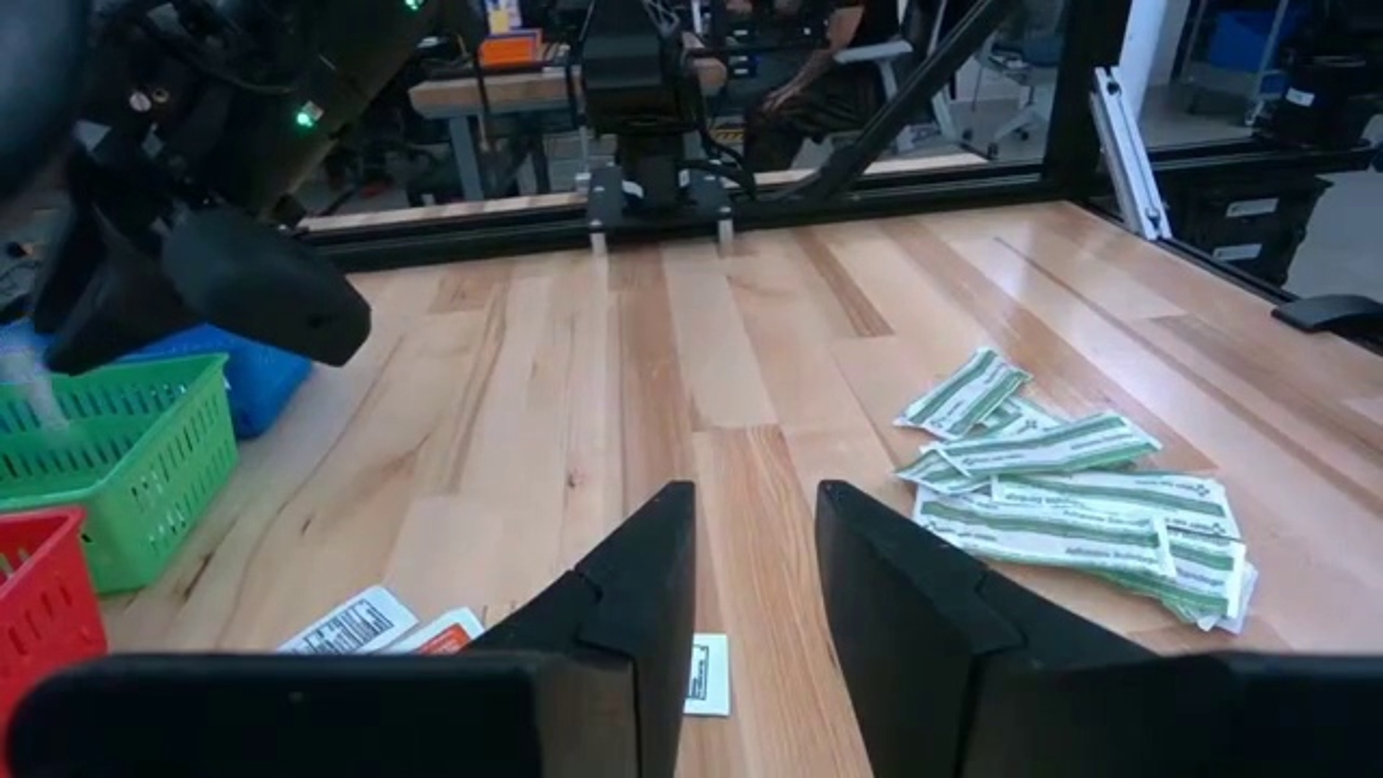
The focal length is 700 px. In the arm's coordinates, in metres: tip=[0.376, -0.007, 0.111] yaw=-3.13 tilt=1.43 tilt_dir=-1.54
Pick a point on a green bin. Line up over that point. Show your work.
Green bin: at (89, 452)
Going straight down, the gripper lands: below the image
Offset right in the image ≈ -0.325 m
Offset up in the image ≈ 0.203 m
Image right, in the arm's axes = (cos(yaw), sin(yaw)) = (cos(-3.13), sin(-3.13)) = (-1.000, -0.012)
Image up, in the arm's axes = (-sin(yaw), cos(yaw)) = (0.012, -1.000)
Move = offset right · image right + offset up · image up = -0.325 · (-1.000, -0.012) + 0.203 · (0.012, -1.000) = (0.327, -0.199) m
New position = tip + move = (0.376, -0.007) + (0.327, -0.199) = (0.703, -0.206) m
Distance to move = √(0.327² + (-0.199)²) = 0.383 m
Lined up already (within 0.02 m)? 0.383 ≥ 0.02, so no
